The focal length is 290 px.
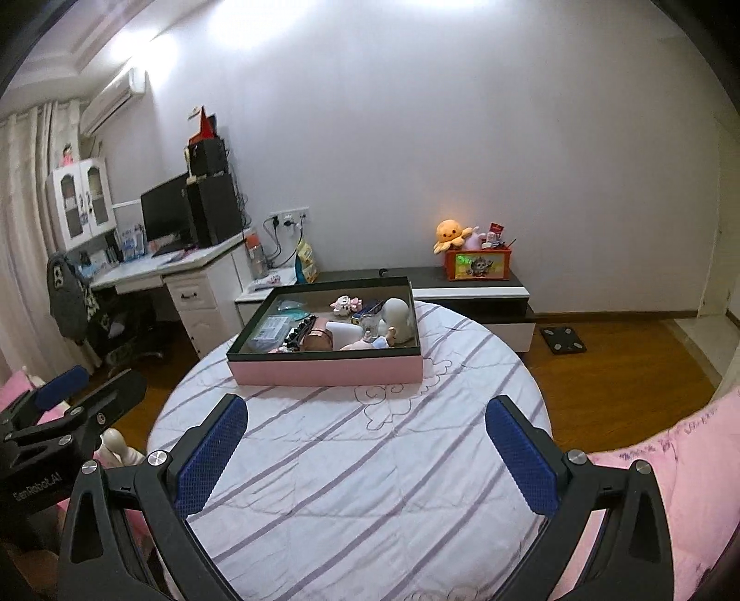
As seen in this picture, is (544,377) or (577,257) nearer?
(544,377)

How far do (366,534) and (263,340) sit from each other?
33.7cm

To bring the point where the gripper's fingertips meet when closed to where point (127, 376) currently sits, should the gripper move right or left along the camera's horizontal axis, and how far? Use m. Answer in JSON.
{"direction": "left", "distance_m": 0.120}

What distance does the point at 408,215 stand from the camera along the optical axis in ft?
4.770

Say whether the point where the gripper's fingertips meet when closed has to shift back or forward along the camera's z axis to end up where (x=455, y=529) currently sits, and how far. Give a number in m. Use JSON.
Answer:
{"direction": "forward", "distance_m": 0.066}

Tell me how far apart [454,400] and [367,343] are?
0.469ft

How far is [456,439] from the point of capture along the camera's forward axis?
0.286m

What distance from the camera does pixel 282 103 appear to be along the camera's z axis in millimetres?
1201

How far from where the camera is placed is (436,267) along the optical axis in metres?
1.534

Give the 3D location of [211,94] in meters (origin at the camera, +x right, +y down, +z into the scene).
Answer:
(-0.951, -1.384, 1.164)

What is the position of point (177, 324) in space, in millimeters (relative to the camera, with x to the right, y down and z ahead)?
(-1651, 66, 2142)

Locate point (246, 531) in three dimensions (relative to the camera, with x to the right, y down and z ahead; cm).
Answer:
(-11.7, 21.1, 20.5)

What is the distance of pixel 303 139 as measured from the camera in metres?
1.307

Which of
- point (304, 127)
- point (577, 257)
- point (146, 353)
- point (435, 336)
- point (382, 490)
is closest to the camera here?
point (382, 490)

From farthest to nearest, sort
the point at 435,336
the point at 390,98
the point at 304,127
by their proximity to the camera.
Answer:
the point at 304,127 → the point at 390,98 → the point at 435,336

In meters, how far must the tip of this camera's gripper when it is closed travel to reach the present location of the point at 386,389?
0.255

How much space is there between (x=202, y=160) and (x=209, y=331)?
91.2cm

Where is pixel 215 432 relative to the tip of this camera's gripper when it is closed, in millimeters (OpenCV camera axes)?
(-51, 2, -48)

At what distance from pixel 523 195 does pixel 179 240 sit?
2147 mm

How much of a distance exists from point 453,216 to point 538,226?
0.517m

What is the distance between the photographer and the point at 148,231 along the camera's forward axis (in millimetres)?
1496

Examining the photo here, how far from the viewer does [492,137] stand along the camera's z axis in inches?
45.80

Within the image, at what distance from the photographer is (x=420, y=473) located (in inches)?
10.12

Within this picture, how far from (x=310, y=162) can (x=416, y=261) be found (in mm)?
809

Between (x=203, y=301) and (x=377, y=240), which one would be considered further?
(x=377, y=240)

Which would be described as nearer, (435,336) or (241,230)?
(435,336)

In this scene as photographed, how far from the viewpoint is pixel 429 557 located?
0.175 m
